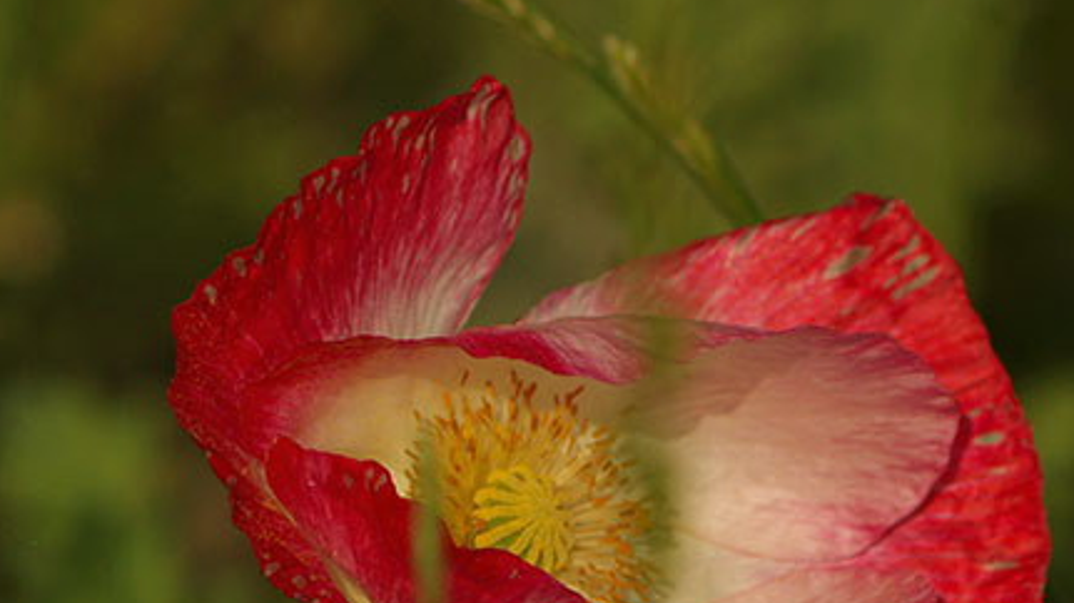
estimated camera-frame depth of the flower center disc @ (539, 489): 28 cm.
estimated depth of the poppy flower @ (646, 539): 28 cm.
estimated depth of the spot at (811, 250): 28 cm.
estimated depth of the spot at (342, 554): 26 cm.
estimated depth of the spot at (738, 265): 28 cm.
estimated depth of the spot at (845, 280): 28 cm.
